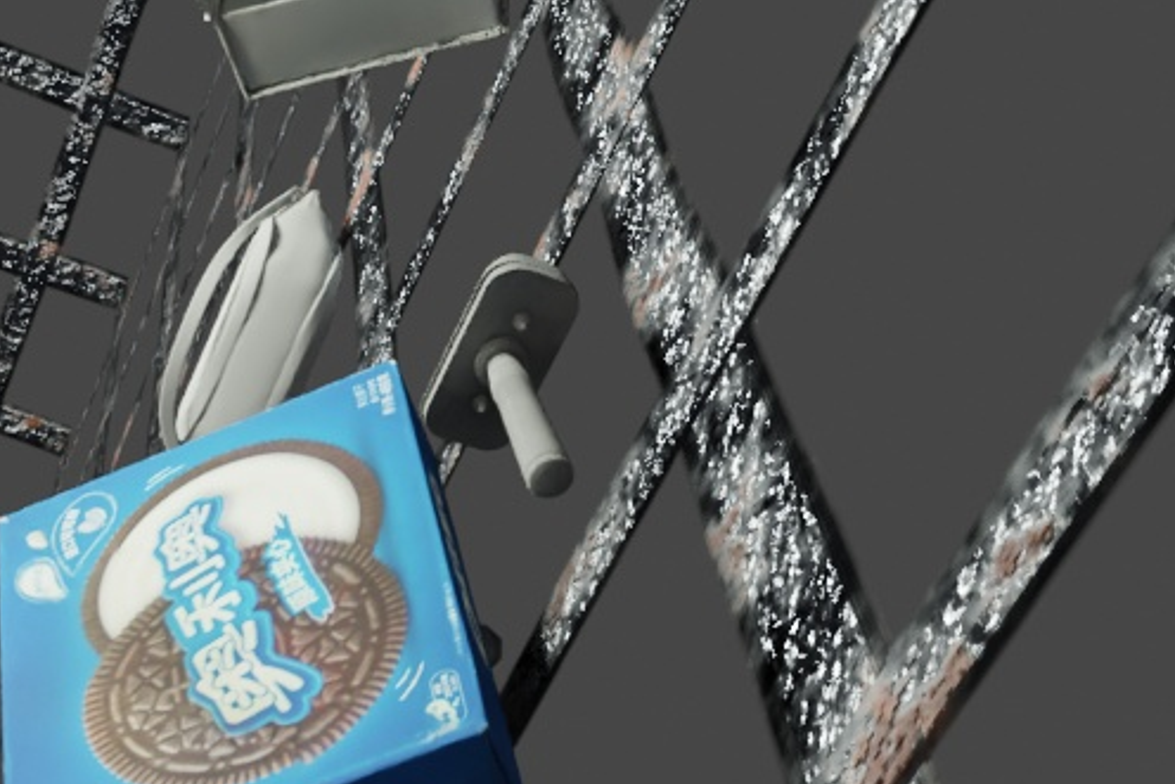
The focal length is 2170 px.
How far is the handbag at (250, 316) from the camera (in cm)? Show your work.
Edges: (305, 186), (175, 446)
Real size ≈ 20.7 cm
Size in pixels = √((305 − 175)² + (446 − 186)²) = 291 px
Distance = focal length × real size / size in pixels = 2170 × 20.7 / 291 = 154.4 cm
